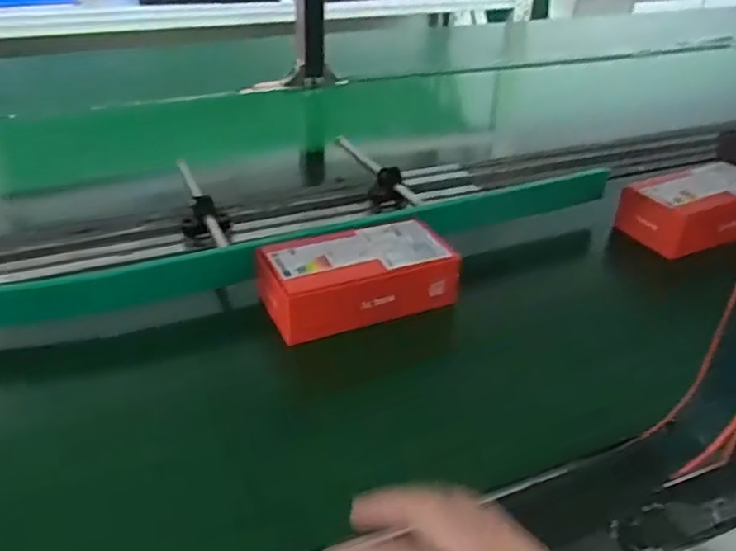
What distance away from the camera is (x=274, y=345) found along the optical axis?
25.96 inches

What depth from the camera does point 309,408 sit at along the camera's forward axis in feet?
2.14

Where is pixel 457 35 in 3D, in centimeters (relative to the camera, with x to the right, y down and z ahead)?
(34.2, -92.6, 253.7)

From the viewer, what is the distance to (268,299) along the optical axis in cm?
62.3

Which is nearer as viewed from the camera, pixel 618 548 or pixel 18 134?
pixel 618 548

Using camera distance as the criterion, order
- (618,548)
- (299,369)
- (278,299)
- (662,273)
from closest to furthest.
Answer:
1. (618,548)
2. (278,299)
3. (299,369)
4. (662,273)

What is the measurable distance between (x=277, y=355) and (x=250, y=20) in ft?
5.70

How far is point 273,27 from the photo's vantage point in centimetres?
214.0

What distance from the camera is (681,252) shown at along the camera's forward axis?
2.462 ft

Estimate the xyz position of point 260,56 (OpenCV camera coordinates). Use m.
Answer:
(-0.360, -0.732, 2.193)

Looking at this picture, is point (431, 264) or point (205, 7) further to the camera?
point (205, 7)

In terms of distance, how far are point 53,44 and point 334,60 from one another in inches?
38.90

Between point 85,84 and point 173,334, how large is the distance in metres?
1.72

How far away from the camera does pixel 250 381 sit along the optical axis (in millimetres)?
649

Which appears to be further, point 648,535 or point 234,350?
point 234,350

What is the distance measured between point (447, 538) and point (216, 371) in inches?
14.25

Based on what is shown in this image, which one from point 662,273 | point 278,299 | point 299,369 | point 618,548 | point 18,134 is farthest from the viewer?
point 18,134

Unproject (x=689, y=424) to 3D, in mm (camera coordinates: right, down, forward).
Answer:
(233, 108, 482)

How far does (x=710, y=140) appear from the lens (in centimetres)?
91.2

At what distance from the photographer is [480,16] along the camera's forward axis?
8.309 ft

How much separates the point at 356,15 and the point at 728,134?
5.640ft

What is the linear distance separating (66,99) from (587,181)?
1.75 m

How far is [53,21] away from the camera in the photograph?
193.4cm
